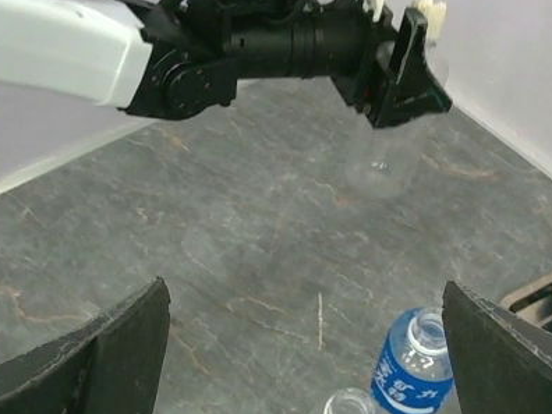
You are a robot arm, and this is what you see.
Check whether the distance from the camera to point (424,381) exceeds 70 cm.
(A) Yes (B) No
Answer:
(B)
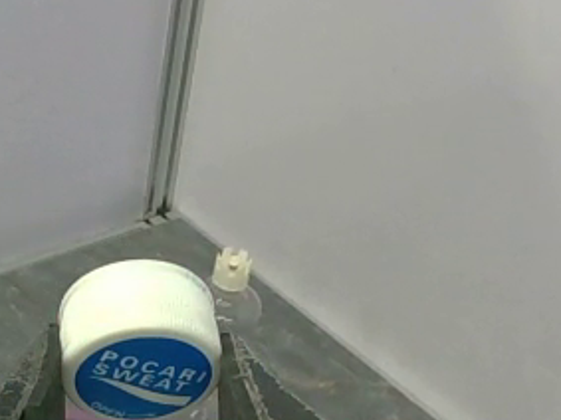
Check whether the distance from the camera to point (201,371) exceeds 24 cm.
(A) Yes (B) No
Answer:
(B)
